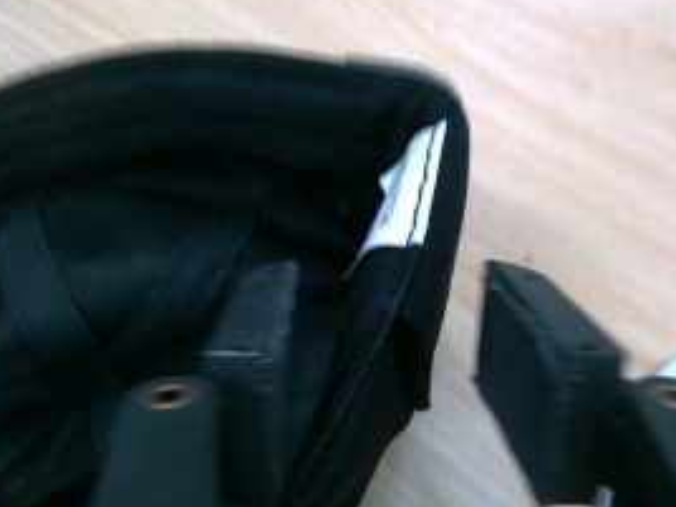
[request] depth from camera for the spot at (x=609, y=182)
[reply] 20.6 cm.
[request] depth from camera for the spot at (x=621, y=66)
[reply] 24.5 cm.
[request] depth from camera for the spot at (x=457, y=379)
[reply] 16.2 cm.
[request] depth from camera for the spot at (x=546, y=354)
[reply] 7.5 cm.
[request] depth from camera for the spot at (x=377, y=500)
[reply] 14.3 cm.
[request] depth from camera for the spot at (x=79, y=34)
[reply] 26.4 cm.
